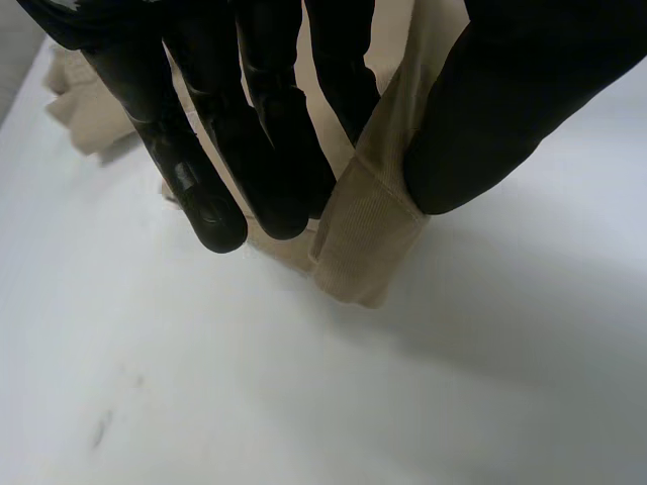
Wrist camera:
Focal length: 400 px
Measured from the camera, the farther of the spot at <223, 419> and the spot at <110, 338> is the spot at <110, 338>.
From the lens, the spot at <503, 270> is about 17 cm away.
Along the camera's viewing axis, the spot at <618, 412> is 14 cm out.
